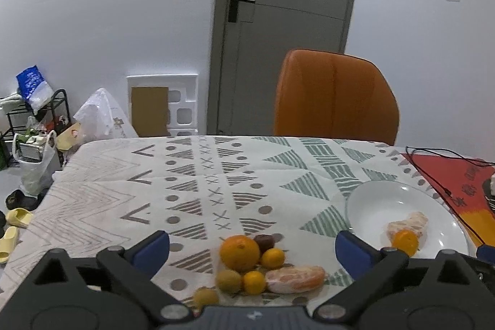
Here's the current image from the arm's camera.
Tell me the width of the greenish round fruit at [229, 281] in the real world. [m] No need to be exact. 0.03 metres
Can you estimate how far the orange chair at [336, 99] is from the dark plum-like fruit at [265, 242]? [m] No need to be exact. I get 0.67 metres.
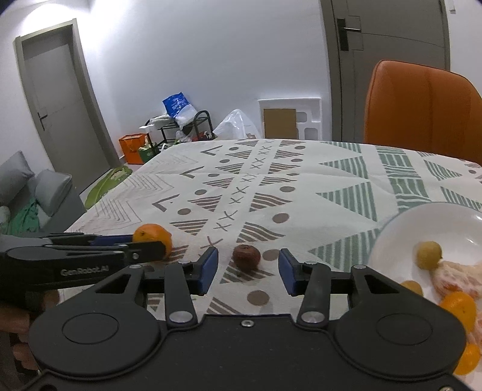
Can you estimate how far the white plate at [391, 237] is from the small dark brown fruit at [246, 257]? [m] No need to be exact. I get 0.13 metres.
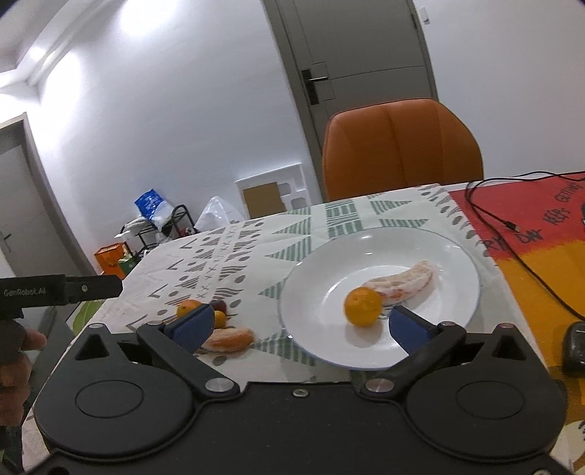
Can you estimate how far the white plate at [457, 256] is from the small round orange at [363, 306]? [m] No need to be exact. I get 0.12 metres.
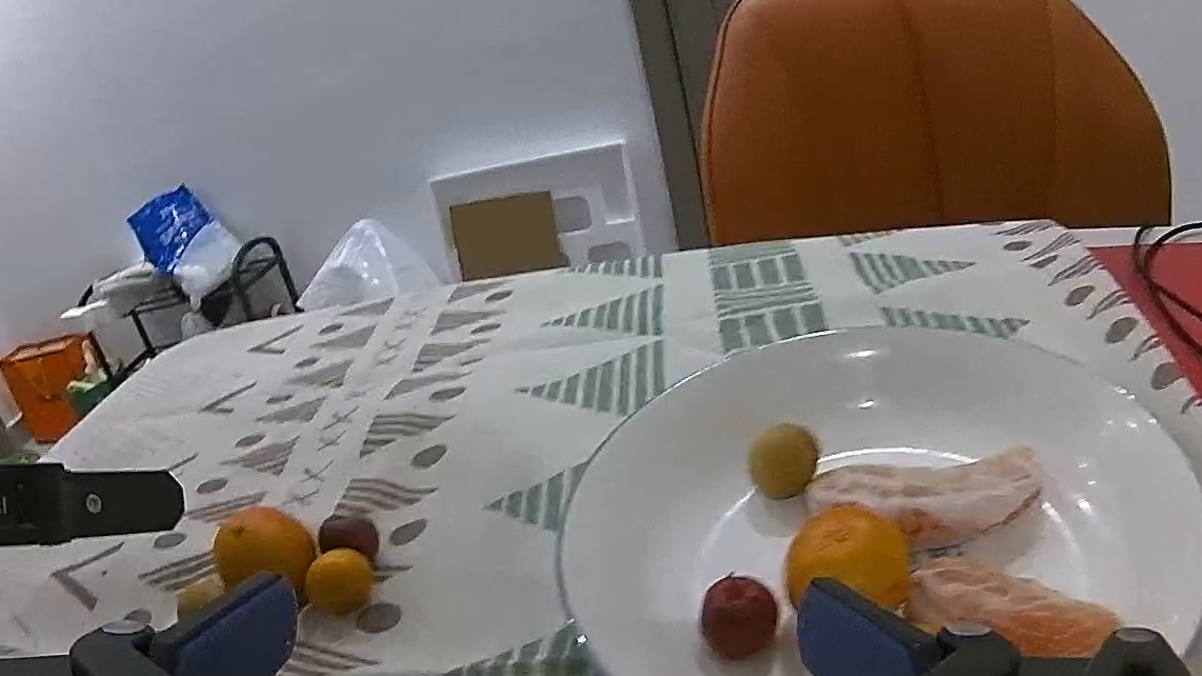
Can you estimate how far the yellow-green fruit at [784, 461] is from the white plate at [995, 382]? [m] No need to be exact. I get 0.09 metres.
